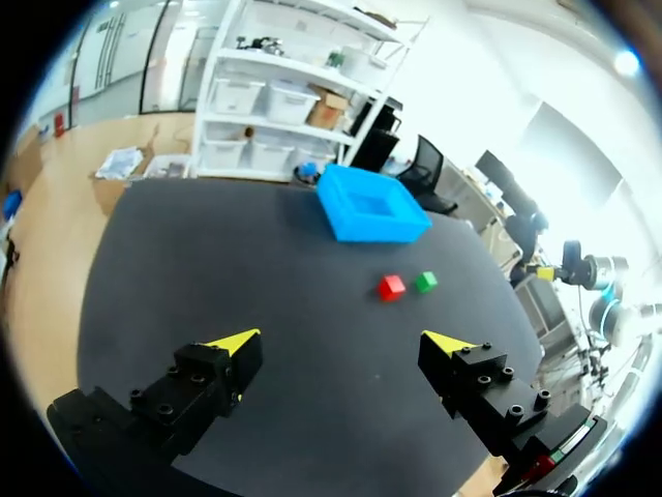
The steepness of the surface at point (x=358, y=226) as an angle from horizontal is 88°.
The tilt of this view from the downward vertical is 48°.
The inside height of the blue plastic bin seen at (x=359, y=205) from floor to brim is 64 millimeters.
